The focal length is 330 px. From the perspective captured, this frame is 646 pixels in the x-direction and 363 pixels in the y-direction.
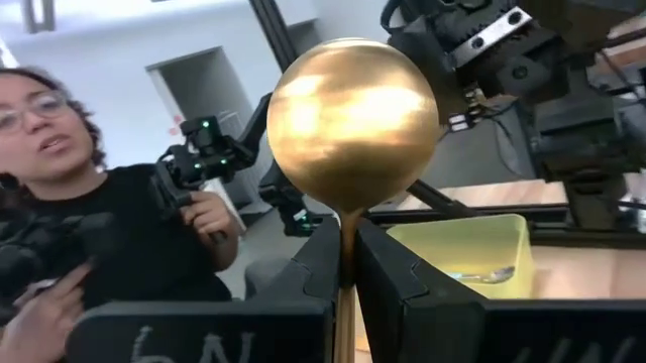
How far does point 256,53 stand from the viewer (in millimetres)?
3448

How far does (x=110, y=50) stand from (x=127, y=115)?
551 mm

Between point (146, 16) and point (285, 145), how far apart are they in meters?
3.484

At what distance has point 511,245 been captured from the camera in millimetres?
399

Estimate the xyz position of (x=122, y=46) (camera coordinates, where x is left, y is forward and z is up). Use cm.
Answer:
(168.0, 275.5, 111.8)

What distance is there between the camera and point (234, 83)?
3.303 m

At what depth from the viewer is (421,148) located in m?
0.091

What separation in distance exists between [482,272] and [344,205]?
15.83 inches

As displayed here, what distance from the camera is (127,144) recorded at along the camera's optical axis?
270.8 cm

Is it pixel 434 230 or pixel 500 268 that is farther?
pixel 434 230

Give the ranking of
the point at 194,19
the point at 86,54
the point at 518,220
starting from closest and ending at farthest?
the point at 518,220 → the point at 86,54 → the point at 194,19

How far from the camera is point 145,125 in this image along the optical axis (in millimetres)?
2803

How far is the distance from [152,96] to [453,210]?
9.837ft

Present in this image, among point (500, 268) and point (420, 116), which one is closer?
point (420, 116)

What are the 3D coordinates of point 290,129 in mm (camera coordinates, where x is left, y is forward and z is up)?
(9, 92, 14)

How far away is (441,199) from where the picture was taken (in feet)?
1.634

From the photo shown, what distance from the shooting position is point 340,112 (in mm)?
89

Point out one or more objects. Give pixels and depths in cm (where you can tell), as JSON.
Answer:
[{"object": "gold spoon", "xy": [351, 120], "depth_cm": 8.9}, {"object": "person", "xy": [91, 232]}, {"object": "bowl", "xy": [459, 257], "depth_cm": 45.4}]
